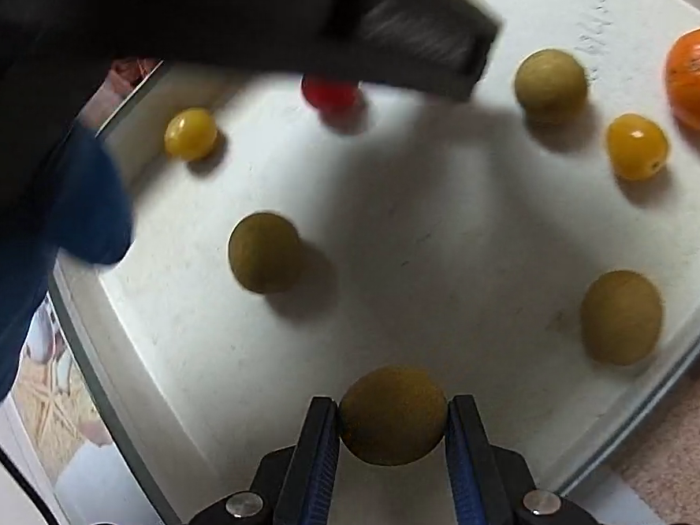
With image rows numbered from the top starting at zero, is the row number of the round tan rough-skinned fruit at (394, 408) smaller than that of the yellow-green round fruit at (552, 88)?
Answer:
No.
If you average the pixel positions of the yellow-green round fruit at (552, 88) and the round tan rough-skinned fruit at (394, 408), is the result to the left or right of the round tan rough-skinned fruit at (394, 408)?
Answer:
Right.
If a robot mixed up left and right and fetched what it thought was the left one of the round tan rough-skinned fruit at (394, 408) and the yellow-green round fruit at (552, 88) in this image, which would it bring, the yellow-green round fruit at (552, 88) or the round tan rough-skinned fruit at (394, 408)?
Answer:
The yellow-green round fruit.
